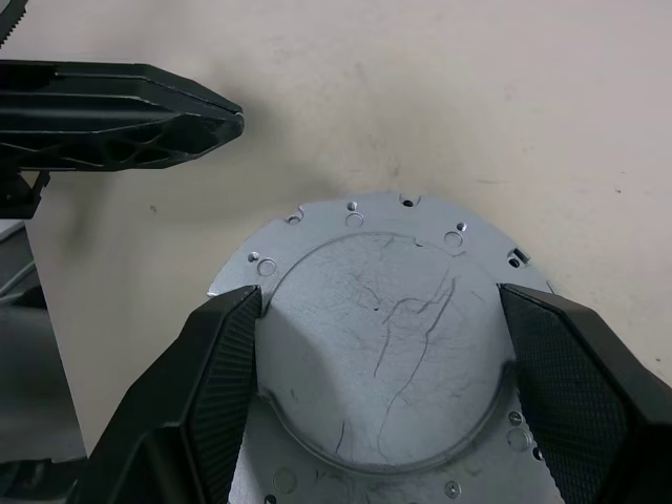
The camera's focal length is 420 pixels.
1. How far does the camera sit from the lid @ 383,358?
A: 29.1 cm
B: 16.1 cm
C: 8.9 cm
C
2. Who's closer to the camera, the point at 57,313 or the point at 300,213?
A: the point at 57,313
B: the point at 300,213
B
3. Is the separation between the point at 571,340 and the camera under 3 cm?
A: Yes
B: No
B
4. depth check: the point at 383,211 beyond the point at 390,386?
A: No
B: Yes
B
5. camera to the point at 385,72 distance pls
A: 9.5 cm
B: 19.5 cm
B
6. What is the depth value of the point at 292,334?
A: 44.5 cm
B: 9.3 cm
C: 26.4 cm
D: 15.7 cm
B
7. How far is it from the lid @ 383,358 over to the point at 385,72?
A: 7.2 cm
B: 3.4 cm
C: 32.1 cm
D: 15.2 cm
D
